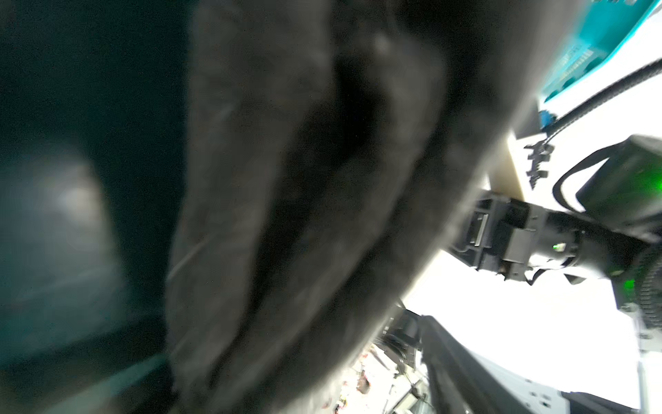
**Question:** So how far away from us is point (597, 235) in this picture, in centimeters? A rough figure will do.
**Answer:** 21 centimeters

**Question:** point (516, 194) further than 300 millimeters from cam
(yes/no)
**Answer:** No

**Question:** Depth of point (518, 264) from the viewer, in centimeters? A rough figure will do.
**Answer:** 20 centimeters

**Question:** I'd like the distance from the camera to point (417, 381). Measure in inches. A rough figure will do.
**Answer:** 3 inches

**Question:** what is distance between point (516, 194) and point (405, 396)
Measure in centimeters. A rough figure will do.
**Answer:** 22 centimeters

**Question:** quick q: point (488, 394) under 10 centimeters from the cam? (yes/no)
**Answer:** Yes

